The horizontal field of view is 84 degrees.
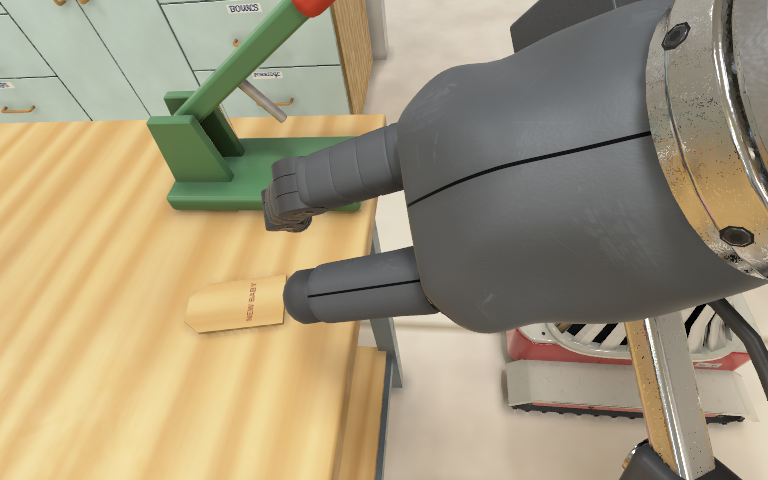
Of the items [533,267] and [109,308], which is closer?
[533,267]

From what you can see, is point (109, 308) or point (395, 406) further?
point (395, 406)

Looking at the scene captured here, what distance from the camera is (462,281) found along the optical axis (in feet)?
0.297

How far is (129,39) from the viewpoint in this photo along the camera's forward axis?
5.149 feet

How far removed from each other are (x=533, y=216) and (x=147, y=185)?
52.2 cm

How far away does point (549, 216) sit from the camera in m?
0.074

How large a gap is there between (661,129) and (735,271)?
1.12 inches

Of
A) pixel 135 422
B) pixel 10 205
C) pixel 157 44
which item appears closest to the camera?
pixel 135 422

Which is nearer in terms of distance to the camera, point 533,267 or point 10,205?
point 533,267

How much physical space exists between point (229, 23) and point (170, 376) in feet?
4.844

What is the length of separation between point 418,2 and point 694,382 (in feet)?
9.442

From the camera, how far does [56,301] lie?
1.335 feet

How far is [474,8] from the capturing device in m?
2.451

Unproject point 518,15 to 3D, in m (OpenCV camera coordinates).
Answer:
(0.747, -1.247, 2.352)

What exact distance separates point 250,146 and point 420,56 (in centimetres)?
194.1

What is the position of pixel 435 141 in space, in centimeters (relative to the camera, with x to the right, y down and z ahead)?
(1.1, -2.1, 8.9)

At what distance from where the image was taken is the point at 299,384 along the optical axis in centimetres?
33.4

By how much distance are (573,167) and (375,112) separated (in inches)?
77.35

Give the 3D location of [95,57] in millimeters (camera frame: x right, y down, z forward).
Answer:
(-1120, -708, 1644)

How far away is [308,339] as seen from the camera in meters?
0.357

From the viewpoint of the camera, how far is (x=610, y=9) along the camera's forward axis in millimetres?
91

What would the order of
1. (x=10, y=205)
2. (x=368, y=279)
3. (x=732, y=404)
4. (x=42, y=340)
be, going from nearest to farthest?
(x=368, y=279) → (x=42, y=340) → (x=10, y=205) → (x=732, y=404)

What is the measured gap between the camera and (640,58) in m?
0.070
